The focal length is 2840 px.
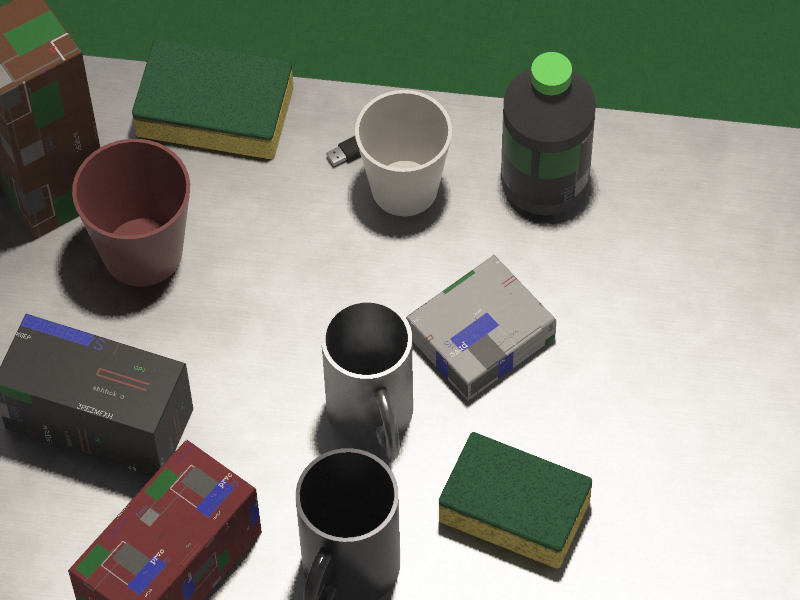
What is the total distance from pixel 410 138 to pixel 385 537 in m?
0.377

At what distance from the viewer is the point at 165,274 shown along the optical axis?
2187 mm

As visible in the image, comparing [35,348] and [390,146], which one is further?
[390,146]

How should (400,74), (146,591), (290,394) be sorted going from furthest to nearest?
(400,74), (290,394), (146,591)

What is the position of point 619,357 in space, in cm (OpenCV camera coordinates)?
(16.7, 4.4, 215.7)

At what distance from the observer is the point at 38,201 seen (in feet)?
7.132

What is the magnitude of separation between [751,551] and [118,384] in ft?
1.569

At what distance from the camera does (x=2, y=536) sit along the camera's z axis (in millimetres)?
2090

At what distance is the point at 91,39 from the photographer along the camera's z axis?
3410 millimetres

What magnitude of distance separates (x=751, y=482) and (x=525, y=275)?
0.242m

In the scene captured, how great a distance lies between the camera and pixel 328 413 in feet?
6.965

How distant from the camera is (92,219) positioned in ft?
7.113

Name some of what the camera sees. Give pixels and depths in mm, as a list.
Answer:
- cup [133, 207]: 2206 mm
- box [481, 327]: 2138 mm

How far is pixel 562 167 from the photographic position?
2.161m

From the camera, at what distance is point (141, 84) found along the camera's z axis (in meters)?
2.244

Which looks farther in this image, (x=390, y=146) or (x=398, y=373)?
(x=390, y=146)

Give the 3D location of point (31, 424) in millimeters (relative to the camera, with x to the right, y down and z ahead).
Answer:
(-274, 92, 2108)

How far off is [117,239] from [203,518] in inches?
9.15
